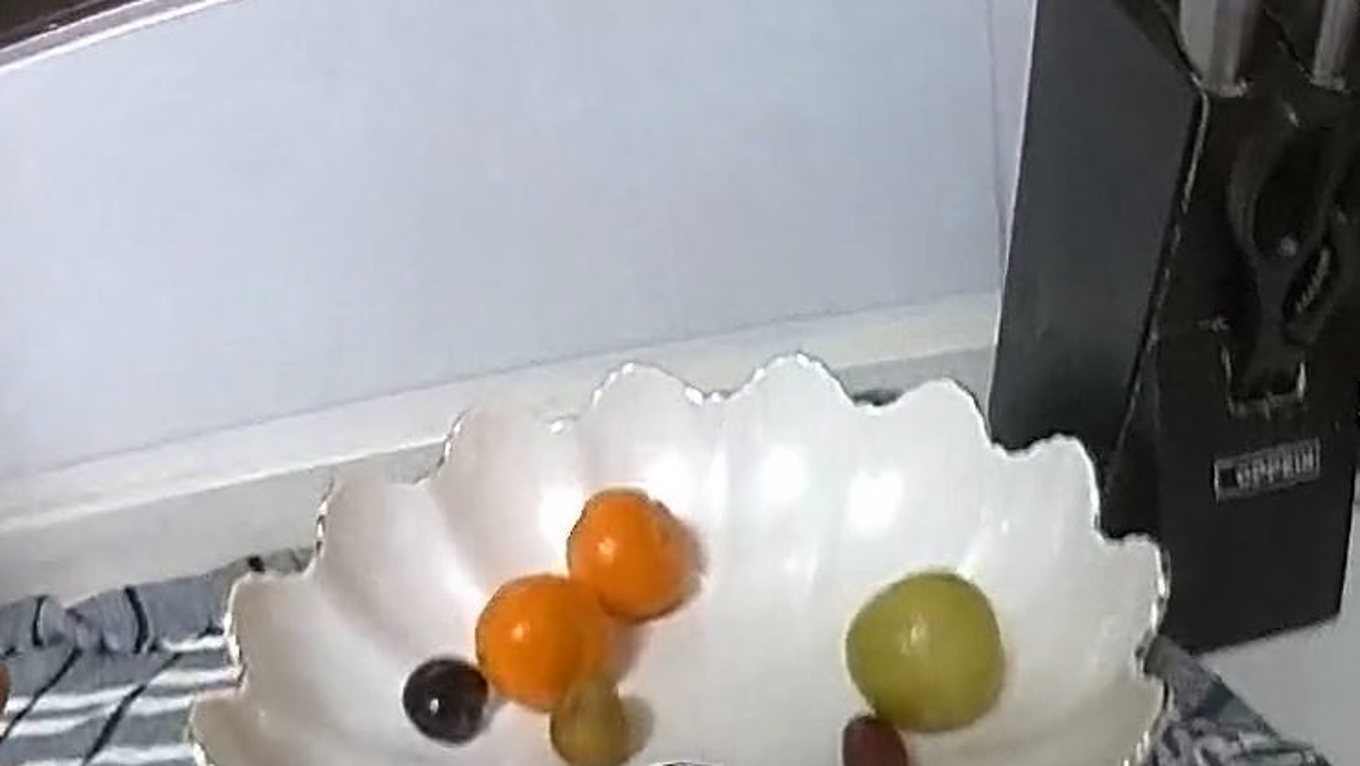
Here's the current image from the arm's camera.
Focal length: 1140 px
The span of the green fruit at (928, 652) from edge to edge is 0.046 m.
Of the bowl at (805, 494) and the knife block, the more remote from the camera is the bowl.
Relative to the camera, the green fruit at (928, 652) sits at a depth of 0.323 m.
